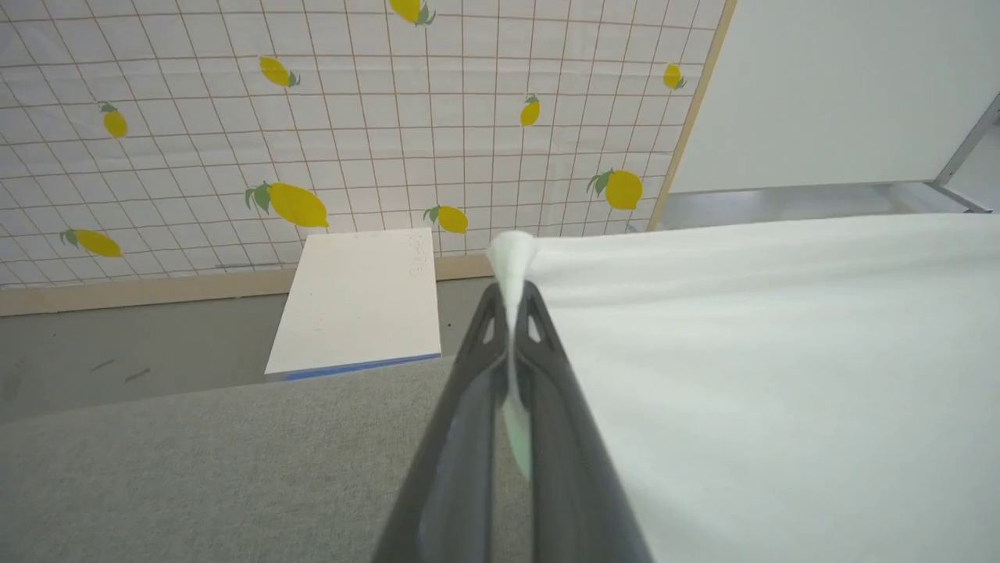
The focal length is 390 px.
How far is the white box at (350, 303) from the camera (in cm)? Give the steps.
Physical size ≈ 22.8 cm
Opposite edges: (284, 308), (436, 297)
Size in the image = √((436 − 284)² + (308 − 297)²) = 152 px
Depth = focal length × physical size / size in the image = 390 × 22.8 / 152 = 58.5 cm
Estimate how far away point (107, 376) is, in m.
0.637
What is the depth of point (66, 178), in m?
0.550
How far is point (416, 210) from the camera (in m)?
0.705
